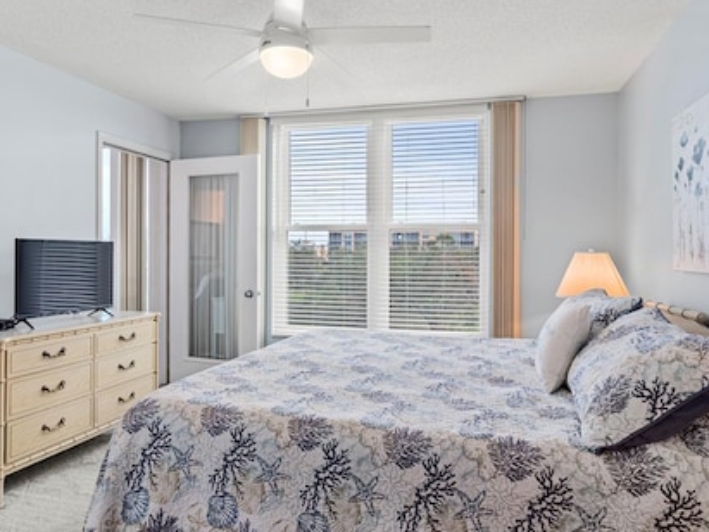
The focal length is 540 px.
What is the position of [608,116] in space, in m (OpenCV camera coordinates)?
(1.98, -1.16, 4.47)

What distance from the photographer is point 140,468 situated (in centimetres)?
177

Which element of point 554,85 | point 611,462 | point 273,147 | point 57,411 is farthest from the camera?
point 273,147

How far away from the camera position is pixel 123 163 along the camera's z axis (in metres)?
5.57

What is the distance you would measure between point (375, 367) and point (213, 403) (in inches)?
36.6

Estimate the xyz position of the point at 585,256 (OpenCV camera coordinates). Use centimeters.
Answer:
(164, -6, 398)

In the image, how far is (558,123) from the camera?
4.55m

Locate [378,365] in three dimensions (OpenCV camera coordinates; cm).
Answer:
(11, 48, 260)

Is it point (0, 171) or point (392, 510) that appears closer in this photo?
point (392, 510)

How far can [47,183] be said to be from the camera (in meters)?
3.73

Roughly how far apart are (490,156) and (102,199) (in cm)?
320

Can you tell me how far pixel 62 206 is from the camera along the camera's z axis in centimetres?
387

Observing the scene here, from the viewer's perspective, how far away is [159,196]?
5.46 m

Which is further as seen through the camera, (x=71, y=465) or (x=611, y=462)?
(x=71, y=465)

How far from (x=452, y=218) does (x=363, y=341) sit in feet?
6.20

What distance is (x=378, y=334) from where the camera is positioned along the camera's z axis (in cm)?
355

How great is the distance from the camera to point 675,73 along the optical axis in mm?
3130

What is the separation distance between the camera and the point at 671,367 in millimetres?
1537

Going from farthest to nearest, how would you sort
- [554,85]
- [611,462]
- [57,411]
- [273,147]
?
[273,147] > [554,85] > [57,411] > [611,462]

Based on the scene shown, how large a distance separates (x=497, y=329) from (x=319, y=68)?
2.45 meters

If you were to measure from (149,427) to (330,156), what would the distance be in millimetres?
3627

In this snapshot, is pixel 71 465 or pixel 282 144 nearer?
pixel 71 465

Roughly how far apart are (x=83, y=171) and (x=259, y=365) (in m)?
2.53
